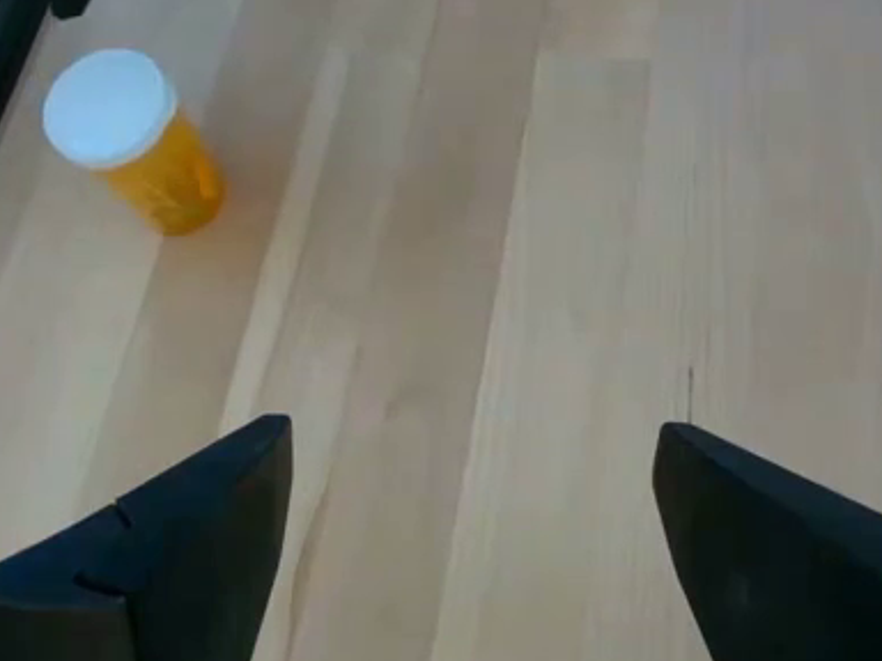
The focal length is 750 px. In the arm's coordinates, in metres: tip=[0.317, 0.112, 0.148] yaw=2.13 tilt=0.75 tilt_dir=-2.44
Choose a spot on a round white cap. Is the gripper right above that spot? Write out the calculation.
Round white cap: pixel (113, 99)
Spot straight below the gripper: (501, 553)
Gap right in the image ≈ -0.126 m
Gap up in the image ≈ 0.147 m
Image right, in the arm's axes = (cos(yaw), sin(yaw)) = (cos(2.13), sin(2.13)) = (-0.531, 0.848)
Image up, in the arm's axes = (-sin(yaw), cos(yaw)) = (-0.848, -0.531)
Move = gap right * image right + gap up * image up = -0.126 * (-0.531, 0.848) + 0.147 * (-0.848, -0.531) = (-0.058, -0.185) m
Goal = tip + move = (0.317, 0.112) + (-0.058, -0.185) = (0.259, -0.073) m
Distance to move = sqrt((-0.058)^2 + (-0.185)^2) = 0.194 m
Lined up (within 0.02 m)? 0.194 >= 0.02, so no
